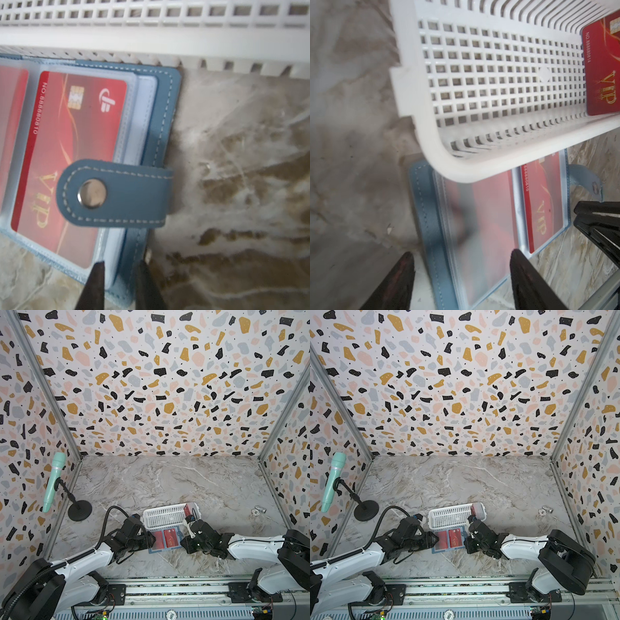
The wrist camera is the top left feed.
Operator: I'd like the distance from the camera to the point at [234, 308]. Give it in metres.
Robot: Roughly 0.096 m.
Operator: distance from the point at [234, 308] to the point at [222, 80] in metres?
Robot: Roughly 0.086 m.
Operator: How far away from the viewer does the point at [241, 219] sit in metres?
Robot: Roughly 0.097 m.
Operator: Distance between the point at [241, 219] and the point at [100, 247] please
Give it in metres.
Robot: Roughly 0.062 m.
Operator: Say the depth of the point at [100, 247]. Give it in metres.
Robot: Roughly 0.104 m.
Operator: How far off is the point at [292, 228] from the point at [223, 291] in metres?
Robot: Roughly 0.035 m.
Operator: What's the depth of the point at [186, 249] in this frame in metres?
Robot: Roughly 0.101 m.
